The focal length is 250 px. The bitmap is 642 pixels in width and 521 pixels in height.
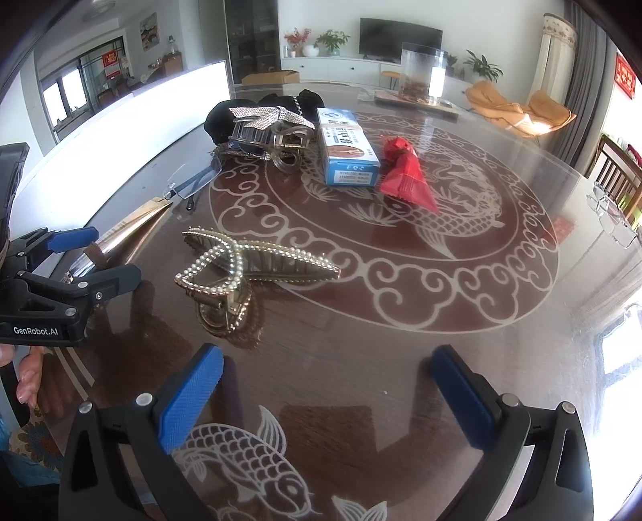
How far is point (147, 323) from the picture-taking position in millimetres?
124

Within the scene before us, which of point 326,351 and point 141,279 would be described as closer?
point 326,351

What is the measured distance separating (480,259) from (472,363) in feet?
0.26

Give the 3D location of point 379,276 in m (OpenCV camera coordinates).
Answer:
(0.032, 0.001, 0.143)

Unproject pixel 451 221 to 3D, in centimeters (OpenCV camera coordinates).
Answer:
(9.9, -4.2, 17.3)

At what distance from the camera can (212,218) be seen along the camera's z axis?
0.576 ft

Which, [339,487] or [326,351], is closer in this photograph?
[339,487]

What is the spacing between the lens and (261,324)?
4.96 inches

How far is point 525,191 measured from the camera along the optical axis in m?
0.21

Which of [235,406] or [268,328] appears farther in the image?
[268,328]

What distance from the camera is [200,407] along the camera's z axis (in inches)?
3.11

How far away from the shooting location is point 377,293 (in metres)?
0.14

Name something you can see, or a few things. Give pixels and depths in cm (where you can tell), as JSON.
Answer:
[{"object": "blue box", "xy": [346, 148], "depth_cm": 18.8}, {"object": "red packet", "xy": [405, 176], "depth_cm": 15.4}, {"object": "clear jar", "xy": [421, 72]}]

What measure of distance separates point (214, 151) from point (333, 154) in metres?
0.12

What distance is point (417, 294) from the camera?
0.14 meters

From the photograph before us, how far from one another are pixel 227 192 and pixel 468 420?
0.736 ft

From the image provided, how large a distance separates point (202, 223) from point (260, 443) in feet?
0.52

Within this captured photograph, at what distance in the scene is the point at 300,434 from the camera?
95mm
